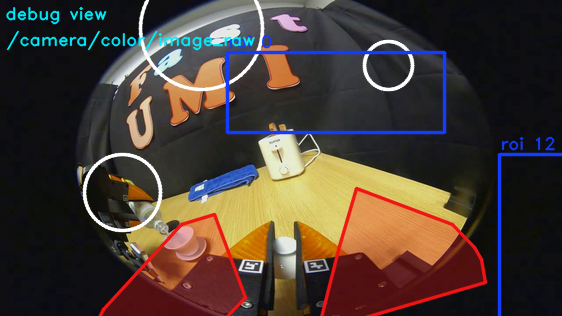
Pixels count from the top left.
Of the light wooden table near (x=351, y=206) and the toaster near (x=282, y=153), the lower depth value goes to the light wooden table.
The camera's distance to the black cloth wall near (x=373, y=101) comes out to 51.1 centimetres.
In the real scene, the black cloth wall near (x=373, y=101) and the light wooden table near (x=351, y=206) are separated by 61.2 centimetres, point to point.
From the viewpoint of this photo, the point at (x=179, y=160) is 61.1 centimetres away.
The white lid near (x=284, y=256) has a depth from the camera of 7.9 centimetres.
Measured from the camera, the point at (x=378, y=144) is 57.6 centimetres away.
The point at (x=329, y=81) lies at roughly 59.6 centimetres from the camera.
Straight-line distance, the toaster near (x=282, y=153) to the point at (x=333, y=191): 21.6 centimetres.
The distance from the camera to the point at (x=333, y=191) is 28.8 centimetres.
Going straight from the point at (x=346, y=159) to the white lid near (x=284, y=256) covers 71.6 centimetres.
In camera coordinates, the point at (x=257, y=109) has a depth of 61.4 centimetres.
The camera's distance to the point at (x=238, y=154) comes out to 67.5 centimetres.
